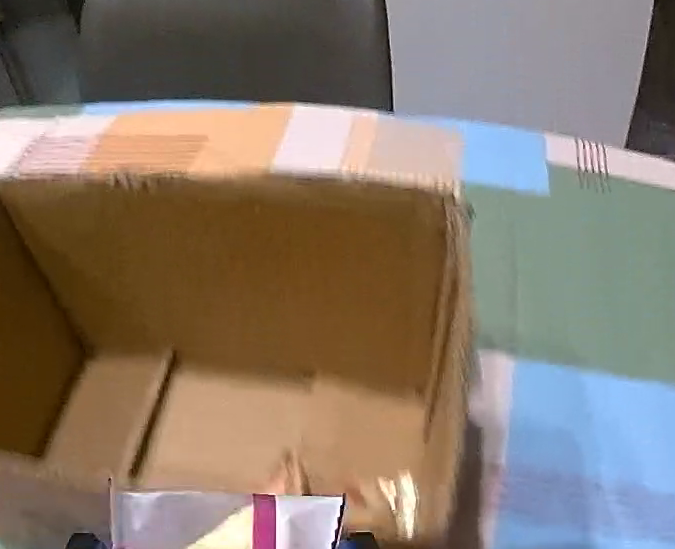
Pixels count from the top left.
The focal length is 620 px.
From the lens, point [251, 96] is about 25.5 in away.
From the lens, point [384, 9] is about 23.3 in away.
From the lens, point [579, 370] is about 14.6 in away.
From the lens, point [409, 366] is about 13.1 in away.
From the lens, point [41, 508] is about 7.9 in away.
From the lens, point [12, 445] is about 12.0 in away.
